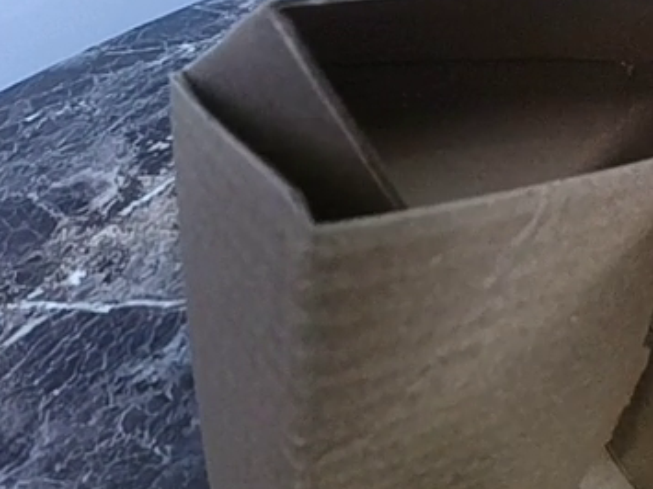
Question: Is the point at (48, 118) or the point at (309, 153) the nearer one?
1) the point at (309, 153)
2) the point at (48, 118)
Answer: 1

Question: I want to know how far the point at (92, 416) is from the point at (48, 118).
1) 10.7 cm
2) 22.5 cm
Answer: 2

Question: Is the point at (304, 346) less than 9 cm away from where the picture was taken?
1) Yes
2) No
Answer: 1

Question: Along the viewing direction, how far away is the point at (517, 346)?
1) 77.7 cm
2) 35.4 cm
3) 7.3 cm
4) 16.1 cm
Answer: 3

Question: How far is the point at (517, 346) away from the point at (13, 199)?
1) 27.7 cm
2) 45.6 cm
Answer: 1

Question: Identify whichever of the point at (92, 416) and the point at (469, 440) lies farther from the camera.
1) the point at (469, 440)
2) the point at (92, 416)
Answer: 2

